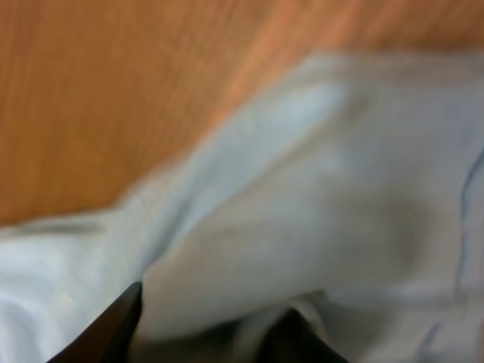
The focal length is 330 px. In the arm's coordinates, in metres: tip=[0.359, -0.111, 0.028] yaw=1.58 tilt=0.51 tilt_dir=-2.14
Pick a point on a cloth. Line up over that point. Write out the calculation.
Cloth: pixel (332, 212)
Where the gripper would land: (227, 267)
Offset right in the image ≈ 0.033 m
Offset up in the image ≈ 0.024 m
Image right, in the arm's axes = (cos(yaw), sin(yaw)) = (cos(1.58), sin(1.58)) = (-0.009, 1.000)
Image up, in the arm's axes = (-sin(yaw), cos(yaw)) = (-1.000, -0.009)
Move = offset right * image right + offset up * image up = 0.033 * (-0.009, 1.000) + 0.024 * (-1.000, -0.009) = (-0.024, 0.033) m
Target = tip + move = (0.359, -0.111) + (-0.024, 0.033) = (0.335, -0.078) m
Length of the move = sqrt((-0.024)^2 + 0.033^2) = 0.041 m
Lined up already (within 0.02 m)? 0.041 >= 0.02, so no
